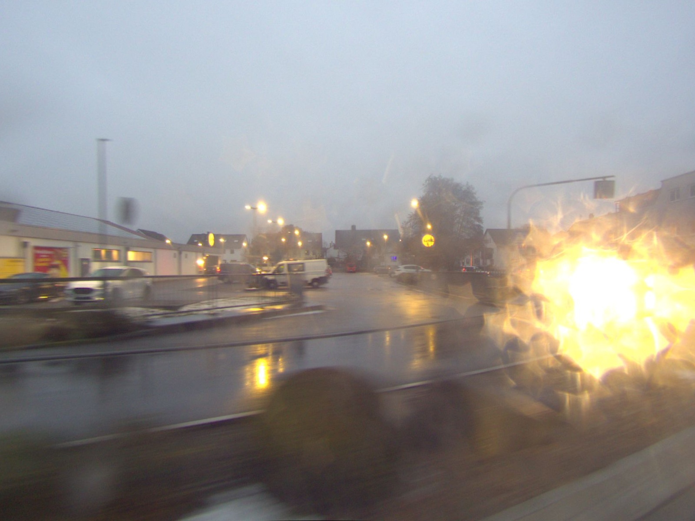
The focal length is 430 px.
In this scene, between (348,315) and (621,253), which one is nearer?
(348,315)

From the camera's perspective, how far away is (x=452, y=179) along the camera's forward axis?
74.4 meters

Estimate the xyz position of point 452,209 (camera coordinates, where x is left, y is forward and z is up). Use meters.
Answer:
(-17.34, 72.50, 8.18)

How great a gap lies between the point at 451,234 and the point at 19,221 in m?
32.8

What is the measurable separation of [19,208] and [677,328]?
31763mm

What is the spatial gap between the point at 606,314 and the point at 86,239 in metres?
33.4

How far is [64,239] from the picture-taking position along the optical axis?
28349 millimetres

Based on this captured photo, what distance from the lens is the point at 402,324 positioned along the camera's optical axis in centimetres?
1142

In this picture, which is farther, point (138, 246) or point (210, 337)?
point (138, 246)

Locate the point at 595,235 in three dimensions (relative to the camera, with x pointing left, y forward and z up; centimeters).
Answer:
(-3954, 7093, 382)

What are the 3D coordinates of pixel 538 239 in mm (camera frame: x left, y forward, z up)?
(-10120, 23438, 1049)

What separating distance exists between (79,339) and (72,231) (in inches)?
1004

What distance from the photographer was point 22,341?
7.52m

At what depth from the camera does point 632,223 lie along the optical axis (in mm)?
53096

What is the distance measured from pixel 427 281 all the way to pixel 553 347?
26.6 metres

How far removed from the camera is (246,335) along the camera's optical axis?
8918 millimetres

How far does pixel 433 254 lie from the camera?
4153 cm

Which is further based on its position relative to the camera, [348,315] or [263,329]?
[348,315]

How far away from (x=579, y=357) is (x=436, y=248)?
116 ft

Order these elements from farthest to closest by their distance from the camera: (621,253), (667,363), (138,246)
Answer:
1. (621,253)
2. (138,246)
3. (667,363)

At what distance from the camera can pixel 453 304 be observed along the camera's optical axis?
1661 cm

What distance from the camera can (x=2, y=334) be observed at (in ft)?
23.7

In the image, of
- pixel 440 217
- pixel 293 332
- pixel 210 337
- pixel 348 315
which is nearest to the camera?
pixel 210 337
